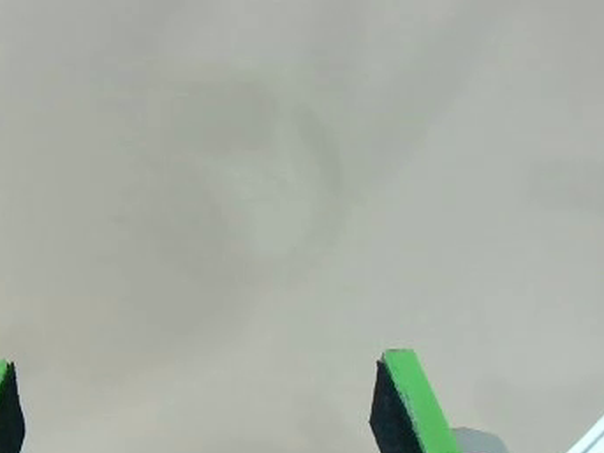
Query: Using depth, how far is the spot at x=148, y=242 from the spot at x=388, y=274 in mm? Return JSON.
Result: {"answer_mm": 113}
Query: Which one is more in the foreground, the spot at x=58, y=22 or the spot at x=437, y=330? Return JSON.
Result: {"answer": "spot at x=58, y=22"}
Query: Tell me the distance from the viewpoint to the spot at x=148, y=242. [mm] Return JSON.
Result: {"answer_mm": 286}
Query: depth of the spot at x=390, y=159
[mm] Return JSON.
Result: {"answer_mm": 291}
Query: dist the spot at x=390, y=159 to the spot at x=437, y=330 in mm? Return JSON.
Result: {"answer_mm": 88}
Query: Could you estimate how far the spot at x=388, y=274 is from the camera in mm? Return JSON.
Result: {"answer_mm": 302}
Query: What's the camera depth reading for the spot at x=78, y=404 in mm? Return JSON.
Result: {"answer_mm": 298}
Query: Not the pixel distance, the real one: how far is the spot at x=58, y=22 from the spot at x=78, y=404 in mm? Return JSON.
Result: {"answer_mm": 186}
